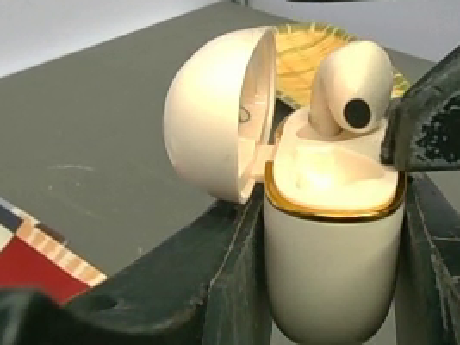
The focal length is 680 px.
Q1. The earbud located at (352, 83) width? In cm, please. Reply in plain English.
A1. The width across the earbud located at (352, 83) works out to 1.5 cm.

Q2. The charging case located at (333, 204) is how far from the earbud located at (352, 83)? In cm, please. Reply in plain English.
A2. The Euclidean distance from the earbud located at (352, 83) to the charging case located at (333, 204) measures 2.5 cm.

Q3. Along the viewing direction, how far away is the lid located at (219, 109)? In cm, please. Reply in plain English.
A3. The lid located at (219, 109) lies at roughly 10.9 cm from the camera.

